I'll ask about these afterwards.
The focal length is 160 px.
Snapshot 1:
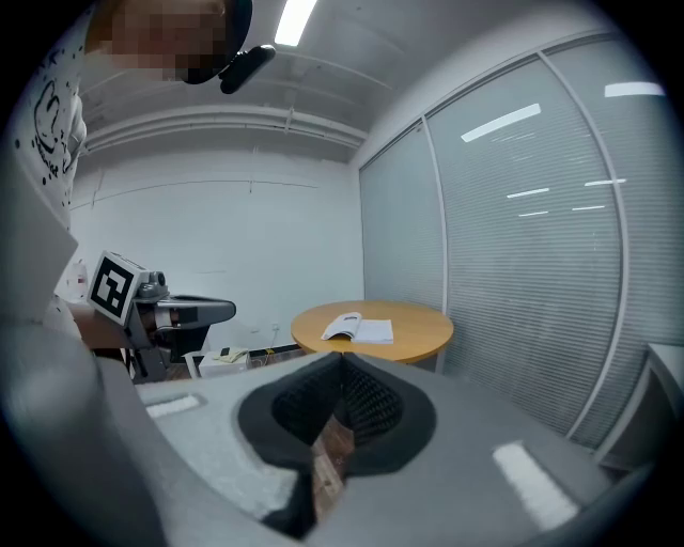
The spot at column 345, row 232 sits two hundred twenty-seven centimetres from the camera.
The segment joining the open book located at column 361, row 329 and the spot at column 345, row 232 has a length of one hundred seventy-one centimetres.
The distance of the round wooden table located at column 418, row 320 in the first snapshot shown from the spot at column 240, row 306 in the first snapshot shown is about one hundred eighty-eight centimetres.
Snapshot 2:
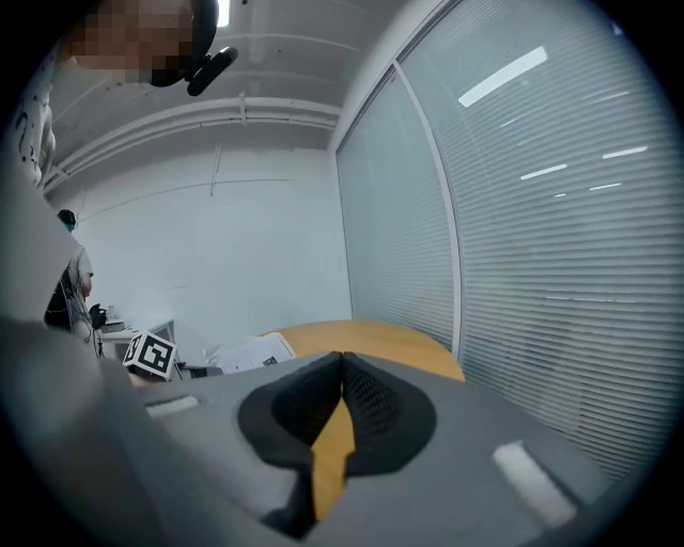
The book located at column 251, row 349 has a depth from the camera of thirty-four centimetres.
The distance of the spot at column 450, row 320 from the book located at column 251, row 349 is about seventy-seven centimetres.
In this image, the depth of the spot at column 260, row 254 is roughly one hundred fifty-eight centimetres.
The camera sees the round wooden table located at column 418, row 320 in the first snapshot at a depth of ninety-two centimetres.
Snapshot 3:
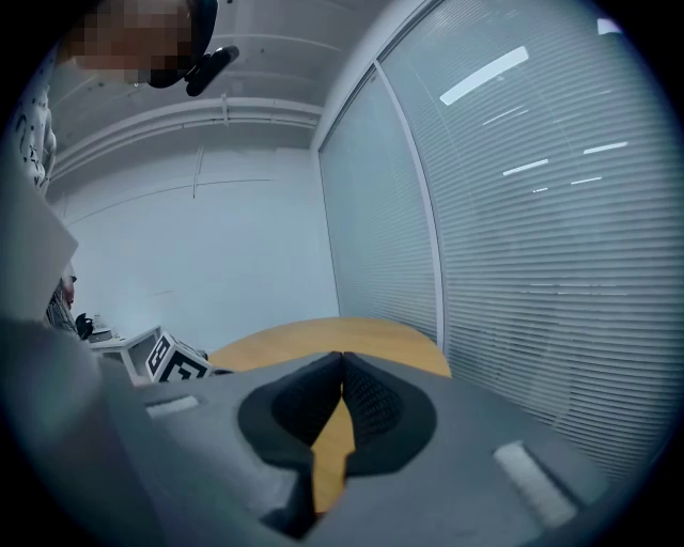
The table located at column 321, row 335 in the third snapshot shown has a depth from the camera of eighty centimetres.
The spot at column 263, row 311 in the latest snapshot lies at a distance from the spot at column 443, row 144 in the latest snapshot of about one hundred eighty-eight centimetres.
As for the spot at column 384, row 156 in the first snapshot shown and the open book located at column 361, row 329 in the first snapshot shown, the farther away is the spot at column 384, row 156 in the first snapshot shown.
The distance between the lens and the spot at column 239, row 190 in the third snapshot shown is one hundred fifty centimetres.
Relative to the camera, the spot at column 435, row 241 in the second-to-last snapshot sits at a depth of sixty-nine centimetres.
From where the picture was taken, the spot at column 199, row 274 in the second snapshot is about one hundred thirty-six centimetres away.
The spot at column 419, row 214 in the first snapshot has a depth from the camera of one hundred twenty-nine centimetres.
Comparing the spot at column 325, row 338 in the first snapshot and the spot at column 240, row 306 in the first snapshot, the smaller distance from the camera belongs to the spot at column 325, row 338 in the first snapshot.
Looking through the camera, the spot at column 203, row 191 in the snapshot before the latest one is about one hundred thirty-six centimetres away.
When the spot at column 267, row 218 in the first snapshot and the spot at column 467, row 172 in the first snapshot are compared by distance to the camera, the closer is the spot at column 467, row 172 in the first snapshot.
